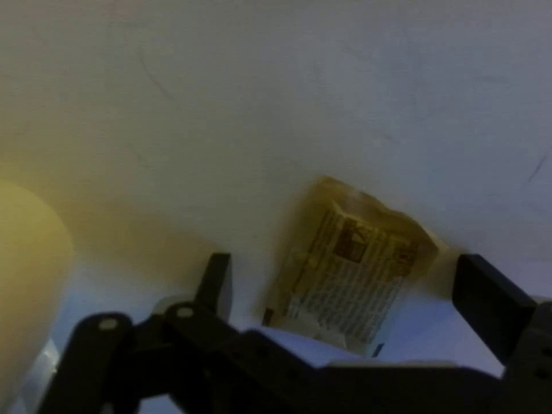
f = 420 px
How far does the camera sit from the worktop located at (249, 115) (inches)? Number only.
5.6
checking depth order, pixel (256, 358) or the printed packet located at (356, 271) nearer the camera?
pixel (256, 358)
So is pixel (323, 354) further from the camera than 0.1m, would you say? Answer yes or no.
yes
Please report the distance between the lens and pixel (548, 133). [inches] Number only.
5.9
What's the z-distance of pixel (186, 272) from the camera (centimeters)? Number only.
15.7
